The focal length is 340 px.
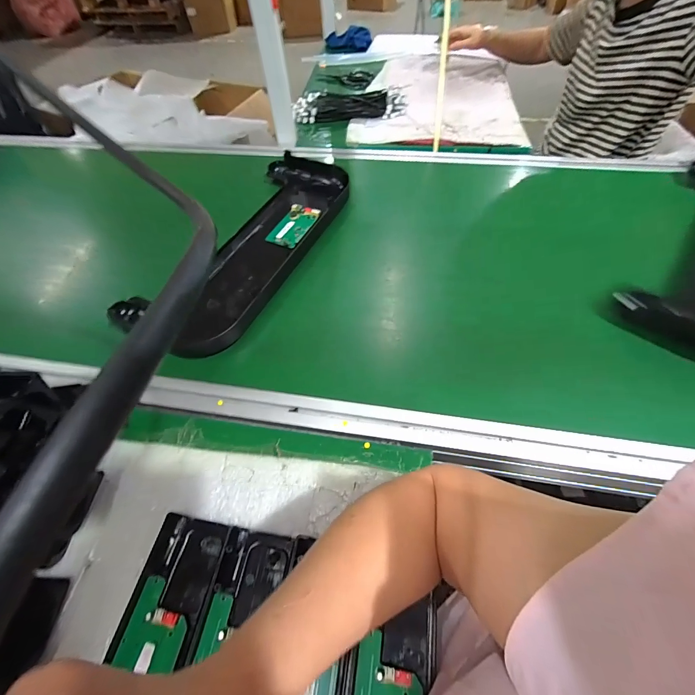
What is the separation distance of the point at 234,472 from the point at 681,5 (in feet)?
3.841

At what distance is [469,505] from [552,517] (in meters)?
0.051

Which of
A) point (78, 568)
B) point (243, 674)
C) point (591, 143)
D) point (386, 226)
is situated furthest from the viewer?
point (591, 143)

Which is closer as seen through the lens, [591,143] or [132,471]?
[132,471]

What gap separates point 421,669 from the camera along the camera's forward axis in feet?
0.954

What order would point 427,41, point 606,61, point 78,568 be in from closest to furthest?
point 78,568, point 606,61, point 427,41

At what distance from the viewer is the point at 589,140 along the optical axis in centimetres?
89.2

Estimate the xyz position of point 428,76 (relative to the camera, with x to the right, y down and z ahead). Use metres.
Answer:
(0.233, -0.788, 0.964)

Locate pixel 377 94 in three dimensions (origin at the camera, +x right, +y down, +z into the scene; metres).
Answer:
(0.078, -0.674, 0.883)

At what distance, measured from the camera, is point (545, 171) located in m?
0.761

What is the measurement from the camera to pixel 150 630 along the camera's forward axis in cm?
30.3

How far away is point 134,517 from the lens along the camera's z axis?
36.7 centimetres

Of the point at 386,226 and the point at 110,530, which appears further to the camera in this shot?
the point at 386,226

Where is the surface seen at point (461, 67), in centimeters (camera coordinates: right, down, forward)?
(33.5, -82.5, 97.8)

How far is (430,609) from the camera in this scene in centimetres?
31.5

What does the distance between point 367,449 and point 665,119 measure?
1.054 meters

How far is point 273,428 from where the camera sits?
16.86 inches

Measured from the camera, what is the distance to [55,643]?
1.016 ft

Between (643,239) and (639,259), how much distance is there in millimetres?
54

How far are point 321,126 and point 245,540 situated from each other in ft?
3.060

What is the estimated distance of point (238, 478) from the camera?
385mm

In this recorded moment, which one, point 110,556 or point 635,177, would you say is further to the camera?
point 635,177

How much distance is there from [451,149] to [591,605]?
34.71 inches
